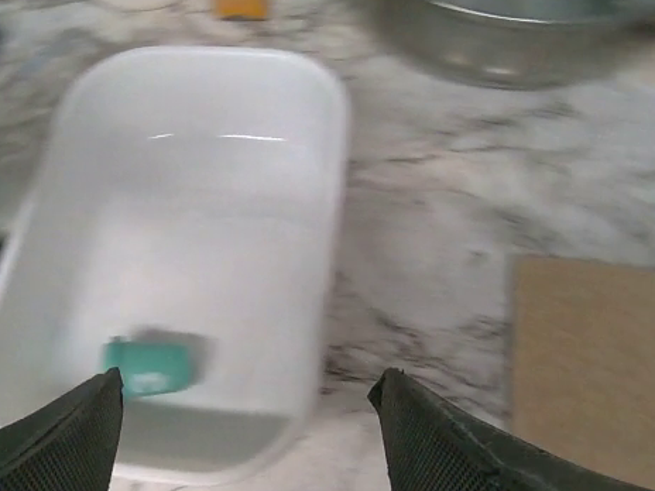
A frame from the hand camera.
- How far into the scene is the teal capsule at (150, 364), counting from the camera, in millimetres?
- about 281mm
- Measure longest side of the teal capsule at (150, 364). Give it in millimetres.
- about 46mm
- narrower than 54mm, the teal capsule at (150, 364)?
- yes
